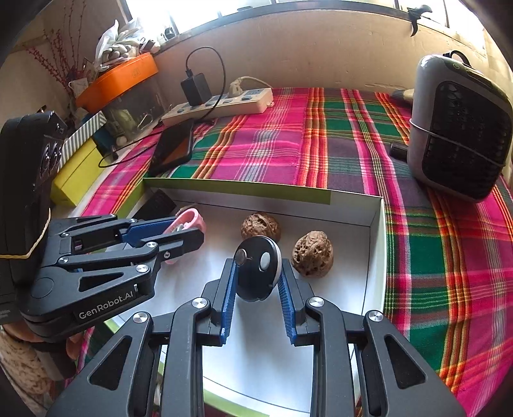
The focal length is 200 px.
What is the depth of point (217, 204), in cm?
18.8
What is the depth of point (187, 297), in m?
0.14
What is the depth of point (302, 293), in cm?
8.3
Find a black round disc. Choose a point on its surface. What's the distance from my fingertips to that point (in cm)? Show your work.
Where the fingertips would meet: at (256, 269), depth ≈ 12.9 cm
Black round disc: at (256, 273), depth ≈ 10.8 cm
Forward = object depth − fingertip depth = 10.8 − 12.9 = -2.1 cm
Right of the fingertips ≈ 0.0 cm
Down from the fingertips ≈ -0.4 cm
Straight-line distance = √(forward² + right² + down²) = √((-2.1)² + 0.0² + (-0.4)²) = 2.1 cm
